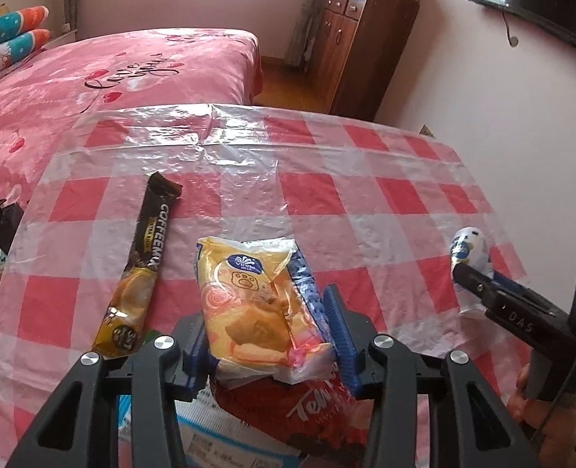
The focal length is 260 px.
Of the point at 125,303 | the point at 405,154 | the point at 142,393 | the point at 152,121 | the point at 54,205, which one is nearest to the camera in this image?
the point at 142,393

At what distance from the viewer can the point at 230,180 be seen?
0.24m

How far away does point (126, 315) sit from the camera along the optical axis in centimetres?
13.2

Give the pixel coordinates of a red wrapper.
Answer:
[317, 413]

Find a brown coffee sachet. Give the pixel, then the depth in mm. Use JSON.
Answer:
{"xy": [141, 263], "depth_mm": 158}

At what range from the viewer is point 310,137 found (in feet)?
1.02

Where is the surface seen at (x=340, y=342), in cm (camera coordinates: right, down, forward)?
(1.9, 3.9, 8.8)

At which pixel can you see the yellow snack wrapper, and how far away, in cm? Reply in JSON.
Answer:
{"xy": [255, 306], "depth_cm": 9.6}

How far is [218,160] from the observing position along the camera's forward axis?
0.824ft

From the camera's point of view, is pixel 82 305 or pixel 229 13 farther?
pixel 229 13

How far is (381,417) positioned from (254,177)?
0.749 ft

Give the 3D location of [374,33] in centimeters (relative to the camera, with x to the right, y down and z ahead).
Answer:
(48.6, -107.2, 105.3)

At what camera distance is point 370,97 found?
1.40 meters

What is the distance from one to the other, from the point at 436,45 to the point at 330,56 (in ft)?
2.54

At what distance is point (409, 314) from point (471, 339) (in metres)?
0.08

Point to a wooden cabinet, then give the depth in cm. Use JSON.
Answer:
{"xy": [360, 45], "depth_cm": 112.3}

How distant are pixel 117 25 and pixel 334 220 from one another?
279.0 centimetres

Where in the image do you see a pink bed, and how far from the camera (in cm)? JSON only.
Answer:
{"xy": [107, 88], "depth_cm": 48.6}

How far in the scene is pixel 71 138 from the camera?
0.23 m

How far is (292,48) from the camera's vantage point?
6.410ft

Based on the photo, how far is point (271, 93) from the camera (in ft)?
5.39

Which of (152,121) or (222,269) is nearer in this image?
(222,269)

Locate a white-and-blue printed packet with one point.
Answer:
(231, 451)
